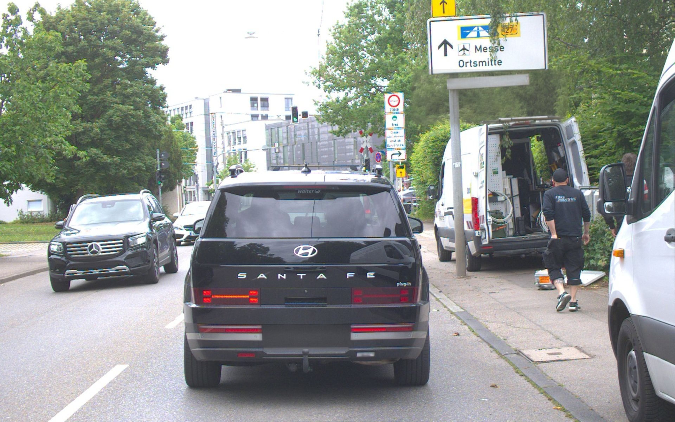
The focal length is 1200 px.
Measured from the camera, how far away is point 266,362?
8316 millimetres

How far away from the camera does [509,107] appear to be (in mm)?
20437

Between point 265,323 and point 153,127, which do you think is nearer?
point 265,323

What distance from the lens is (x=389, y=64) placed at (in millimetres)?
61041

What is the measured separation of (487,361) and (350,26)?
167 feet

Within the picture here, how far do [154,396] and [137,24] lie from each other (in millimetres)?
49291

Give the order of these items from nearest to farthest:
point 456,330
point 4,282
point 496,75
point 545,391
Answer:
point 545,391 → point 456,330 → point 496,75 → point 4,282

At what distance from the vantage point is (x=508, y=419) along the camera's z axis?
821cm

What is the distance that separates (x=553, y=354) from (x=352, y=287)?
3312 millimetres

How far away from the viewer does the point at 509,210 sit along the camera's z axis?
20.9 meters

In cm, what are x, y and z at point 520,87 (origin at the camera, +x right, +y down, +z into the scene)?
(313, -201, 2039)

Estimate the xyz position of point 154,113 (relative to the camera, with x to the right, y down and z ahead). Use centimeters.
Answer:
(-848, -433, 5644)

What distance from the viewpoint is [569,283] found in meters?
14.0

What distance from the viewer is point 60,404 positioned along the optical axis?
28.3 ft

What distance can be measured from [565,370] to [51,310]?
30.0 feet

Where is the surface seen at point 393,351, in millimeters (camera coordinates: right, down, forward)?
(406, 999, 8358)

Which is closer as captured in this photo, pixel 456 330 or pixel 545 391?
pixel 545 391

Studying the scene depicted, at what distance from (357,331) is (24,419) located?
2.35 m

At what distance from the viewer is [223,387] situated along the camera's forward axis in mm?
9016

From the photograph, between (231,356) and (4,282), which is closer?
(231,356)

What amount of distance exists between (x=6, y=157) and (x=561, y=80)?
647 inches

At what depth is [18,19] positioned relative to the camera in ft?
105

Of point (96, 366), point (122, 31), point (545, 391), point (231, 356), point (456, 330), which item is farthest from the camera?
point (122, 31)
